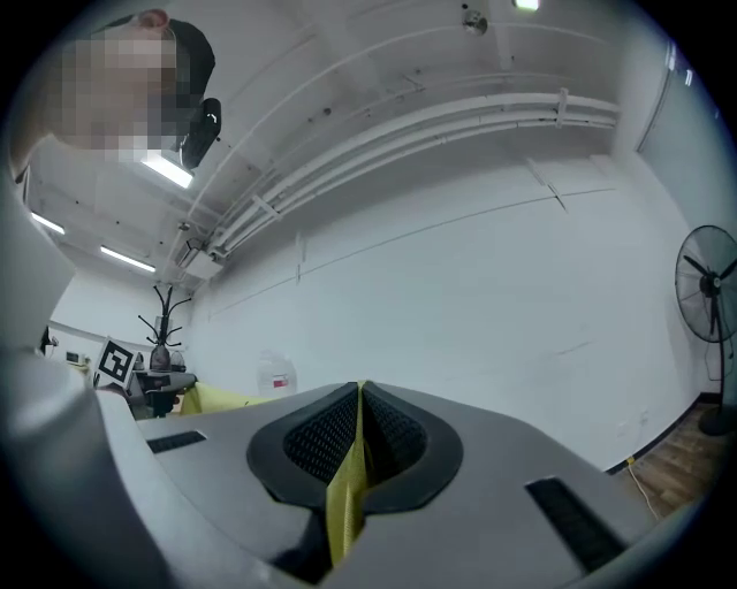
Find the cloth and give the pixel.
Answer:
(347, 489)

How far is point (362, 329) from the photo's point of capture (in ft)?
4.166

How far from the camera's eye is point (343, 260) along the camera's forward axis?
1.529 metres

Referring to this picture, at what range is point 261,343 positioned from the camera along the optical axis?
1.713 meters

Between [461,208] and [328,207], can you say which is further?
[328,207]

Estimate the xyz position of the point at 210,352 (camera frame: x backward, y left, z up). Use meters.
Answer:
(-2.296, 2.697, -0.994)

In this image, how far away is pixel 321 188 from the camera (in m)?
1.427

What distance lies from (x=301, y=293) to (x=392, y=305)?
929 millimetres

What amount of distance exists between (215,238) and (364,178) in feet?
7.026

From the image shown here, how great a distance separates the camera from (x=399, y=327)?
1161 mm

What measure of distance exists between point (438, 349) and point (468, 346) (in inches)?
7.22

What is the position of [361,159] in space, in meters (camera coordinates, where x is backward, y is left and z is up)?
(-1.217, 0.056, 1.111)

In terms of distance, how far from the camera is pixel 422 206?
135.2cm

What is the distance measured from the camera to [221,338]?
85.74 inches

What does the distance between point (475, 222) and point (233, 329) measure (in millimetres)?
3028

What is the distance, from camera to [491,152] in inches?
47.35

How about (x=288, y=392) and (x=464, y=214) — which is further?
(x=288, y=392)
